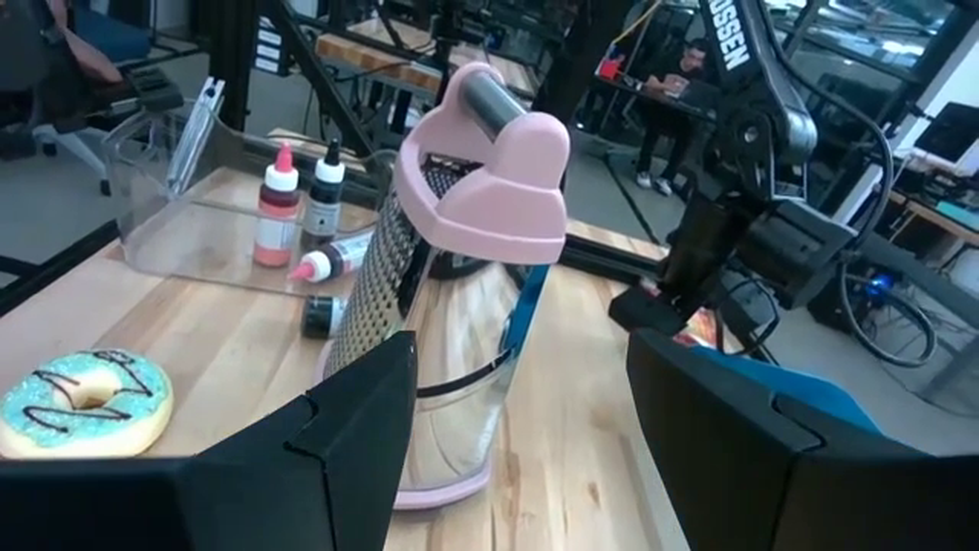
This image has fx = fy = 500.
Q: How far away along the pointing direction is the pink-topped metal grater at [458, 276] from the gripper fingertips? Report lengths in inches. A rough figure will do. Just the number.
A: 5
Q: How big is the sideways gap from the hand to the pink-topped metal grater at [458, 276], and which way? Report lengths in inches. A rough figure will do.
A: 1 to the left
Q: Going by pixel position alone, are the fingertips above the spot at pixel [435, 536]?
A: yes
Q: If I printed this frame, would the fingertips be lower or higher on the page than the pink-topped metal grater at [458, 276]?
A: lower
